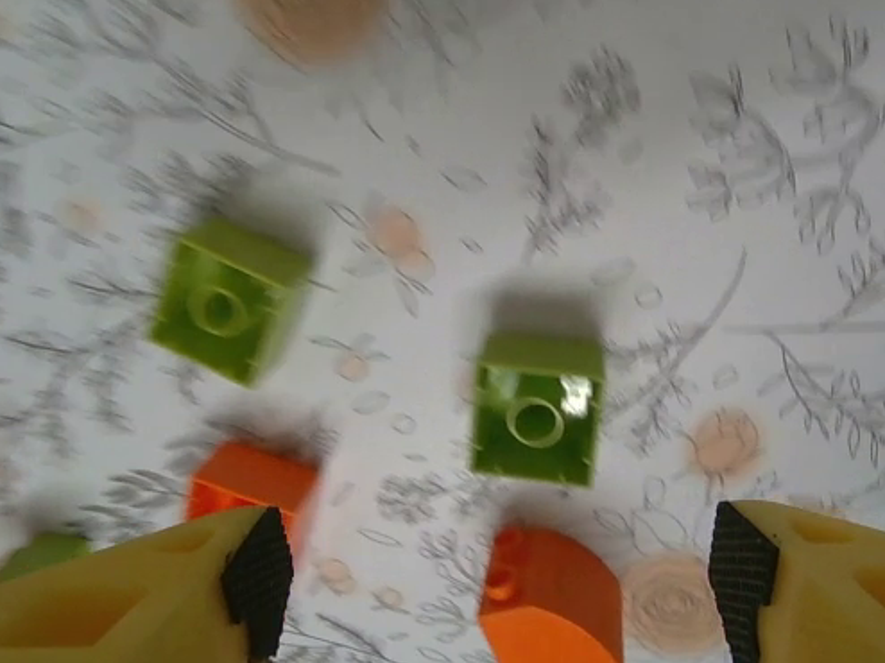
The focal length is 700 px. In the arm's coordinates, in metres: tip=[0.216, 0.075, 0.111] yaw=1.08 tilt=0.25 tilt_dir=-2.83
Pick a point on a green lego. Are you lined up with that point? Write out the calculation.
Green lego: pixel (536, 407)
Where the gripper would land: (561, 307)
Gap right in the picture ≈ -0.005 m
Gap up in the picture ≈ -0.021 m
Picture right, in the arm's axes = (cos(yaw), sin(yaw)) = (cos(1.08), sin(1.08)) = (0.471, 0.882)
Picture up, in the arm's axes = (-sin(yaw), cos(yaw)) = (-0.882, 0.471)
Move = gap right × picture right + gap up × picture up = -0.005 × (0.471, 0.882) + (-0.021) × (-0.882, 0.471) = (0.016, -0.014) m
Goal = tip + move = (0.216, 0.075) + (0.016, -0.014) = (0.232, 0.061) m
Distance to move = √(0.016² + (-0.014)²) = 0.021 m
Lined up (within 0.02 m)? 0.021 ≥ 0.02, so no
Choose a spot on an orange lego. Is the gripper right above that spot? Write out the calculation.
Orange lego: pixel (550, 610)
Where the gripper would land: (561, 307)
Gap right in the picture ≈ 0.000 m
Gap up in the picture ≈ -0.072 m
Picture right, in the arm's axes = (cos(yaw), sin(yaw)) = (cos(1.08), sin(1.08)) = (0.471, 0.882)
Picture up, in the arm's axes = (-sin(yaw), cos(yaw)) = (-0.882, 0.471)
Move = gap right × picture right + gap up × picture up = 0.000 × (0.471, 0.882) + (-0.072) × (-0.882, 0.471) = (0.064, -0.034) m
Goal = tip + move = (0.216, 0.075) + (0.064, -0.034) = (0.280, 0.041) m
Distance to move = √(0.064² + (-0.034)²) = 0.072 m
Lined up (within 0.02 m)? 0.072 ≥ 0.02, so no
